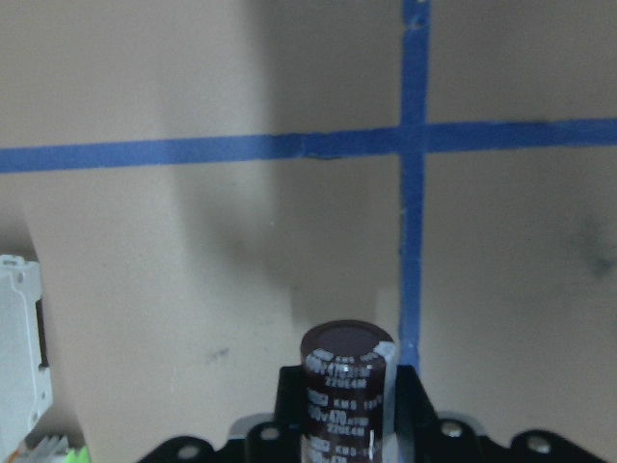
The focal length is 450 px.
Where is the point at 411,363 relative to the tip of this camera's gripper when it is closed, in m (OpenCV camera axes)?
(0.030, -0.003, 0.028)

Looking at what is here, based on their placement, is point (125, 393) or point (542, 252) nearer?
point (542, 252)

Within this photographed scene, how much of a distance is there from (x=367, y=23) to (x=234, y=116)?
0.185ft

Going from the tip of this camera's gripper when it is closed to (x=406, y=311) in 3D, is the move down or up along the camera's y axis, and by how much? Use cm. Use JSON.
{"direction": "up", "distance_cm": 2.6}

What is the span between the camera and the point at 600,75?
0.15 metres

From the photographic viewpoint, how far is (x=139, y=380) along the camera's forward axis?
196 millimetres

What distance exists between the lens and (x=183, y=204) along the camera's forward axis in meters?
0.17

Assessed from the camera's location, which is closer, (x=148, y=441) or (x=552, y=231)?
(x=552, y=231)

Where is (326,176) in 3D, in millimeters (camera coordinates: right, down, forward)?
(5, -21, 168)

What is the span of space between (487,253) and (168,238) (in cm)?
12.6

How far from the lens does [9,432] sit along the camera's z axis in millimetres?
168

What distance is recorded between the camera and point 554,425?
19.5 cm

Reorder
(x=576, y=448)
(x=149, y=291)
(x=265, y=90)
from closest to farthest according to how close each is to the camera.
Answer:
(x=576, y=448) → (x=265, y=90) → (x=149, y=291)

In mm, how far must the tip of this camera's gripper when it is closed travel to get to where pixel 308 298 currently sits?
40

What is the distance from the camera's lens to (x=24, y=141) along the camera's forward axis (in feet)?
0.55

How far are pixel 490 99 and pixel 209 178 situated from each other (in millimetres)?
106

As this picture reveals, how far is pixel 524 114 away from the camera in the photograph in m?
0.16

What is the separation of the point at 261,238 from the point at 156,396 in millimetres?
89

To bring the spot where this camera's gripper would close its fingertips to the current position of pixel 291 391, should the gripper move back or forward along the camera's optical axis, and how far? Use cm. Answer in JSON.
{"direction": "back", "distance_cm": 2.2}

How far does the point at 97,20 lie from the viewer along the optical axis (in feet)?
0.51

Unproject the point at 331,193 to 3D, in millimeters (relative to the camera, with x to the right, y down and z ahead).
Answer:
(7, -14, 170)

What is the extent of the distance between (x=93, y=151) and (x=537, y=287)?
7.10 inches

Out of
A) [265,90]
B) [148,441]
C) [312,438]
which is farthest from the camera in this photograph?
[148,441]

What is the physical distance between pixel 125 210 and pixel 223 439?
11.2cm

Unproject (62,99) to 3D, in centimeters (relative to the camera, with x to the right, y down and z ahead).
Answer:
(-9.2, -4.8, 16.3)

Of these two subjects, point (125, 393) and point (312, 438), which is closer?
point (312, 438)

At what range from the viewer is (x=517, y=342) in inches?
7.22
